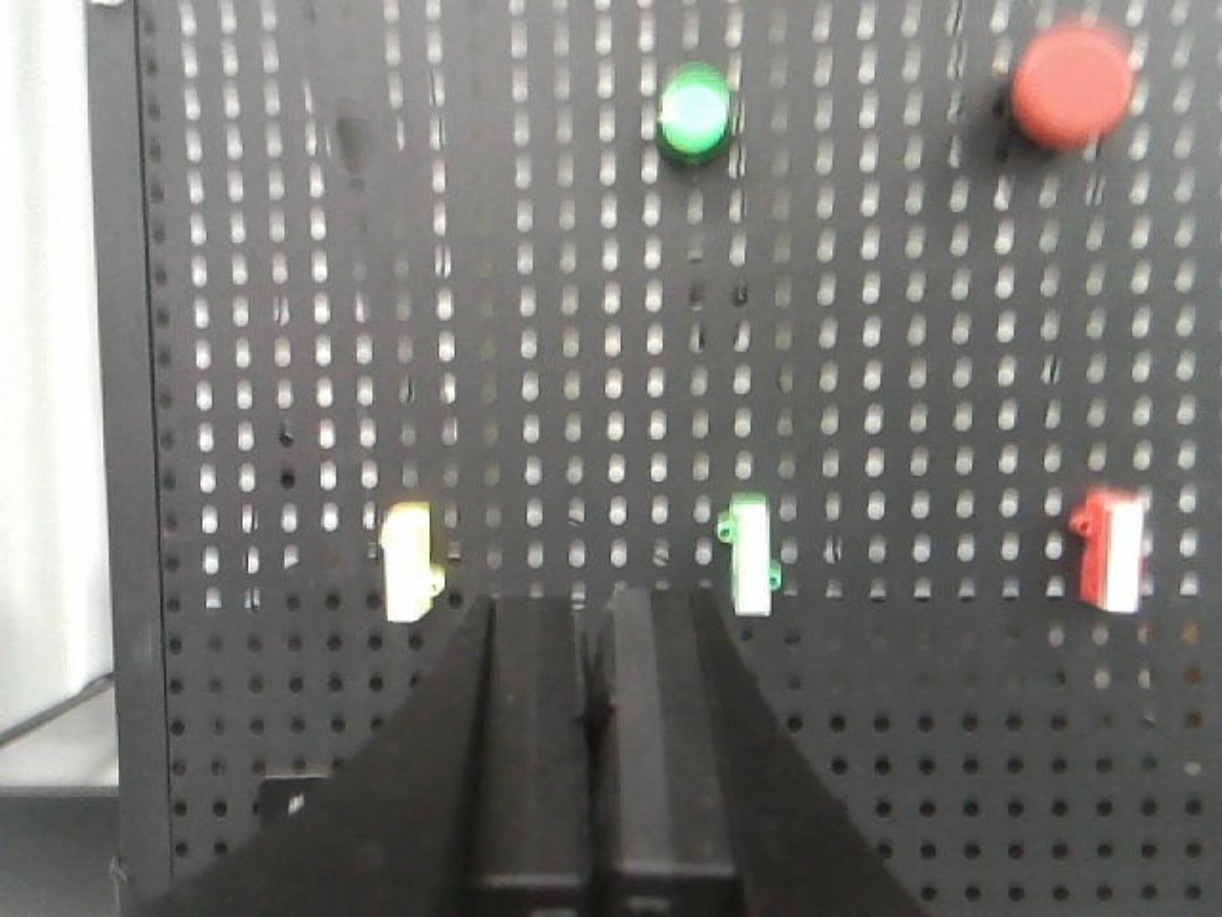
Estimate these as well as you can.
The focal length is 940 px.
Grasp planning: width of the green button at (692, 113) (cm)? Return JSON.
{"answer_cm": 2.5}

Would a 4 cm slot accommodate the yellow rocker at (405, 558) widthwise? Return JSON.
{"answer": true}

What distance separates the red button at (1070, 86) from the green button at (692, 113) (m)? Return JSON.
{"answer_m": 0.126}

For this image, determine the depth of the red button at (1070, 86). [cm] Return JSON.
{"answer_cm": 31.9}

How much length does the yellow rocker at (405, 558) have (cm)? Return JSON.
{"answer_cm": 4.4}

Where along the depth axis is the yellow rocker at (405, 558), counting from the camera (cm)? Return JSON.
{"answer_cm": 34.6}

